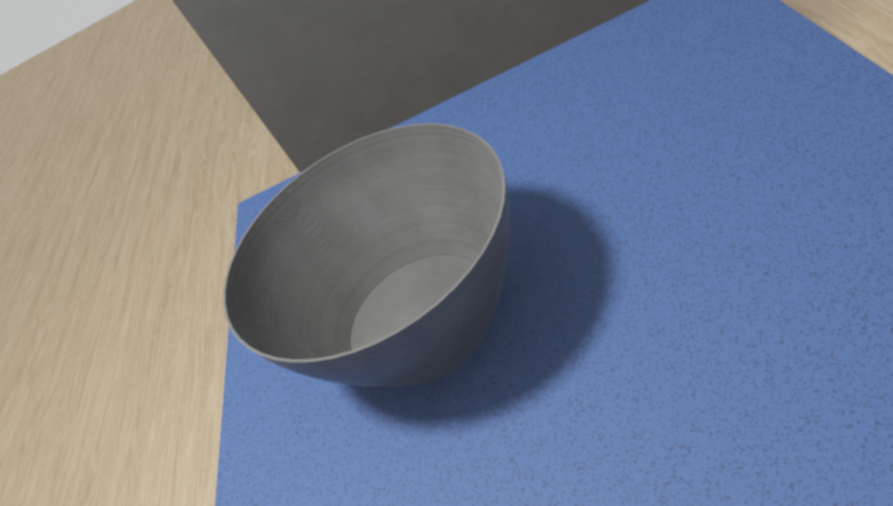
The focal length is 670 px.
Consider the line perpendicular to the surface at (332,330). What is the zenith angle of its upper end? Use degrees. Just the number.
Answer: 60
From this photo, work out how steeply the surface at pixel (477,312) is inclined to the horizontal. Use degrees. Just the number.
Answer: 68
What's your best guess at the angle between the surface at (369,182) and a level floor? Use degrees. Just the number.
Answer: 69
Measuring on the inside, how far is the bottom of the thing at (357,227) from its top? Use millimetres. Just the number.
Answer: 90
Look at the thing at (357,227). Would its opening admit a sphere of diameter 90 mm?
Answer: yep
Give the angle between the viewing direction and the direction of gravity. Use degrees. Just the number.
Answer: 49
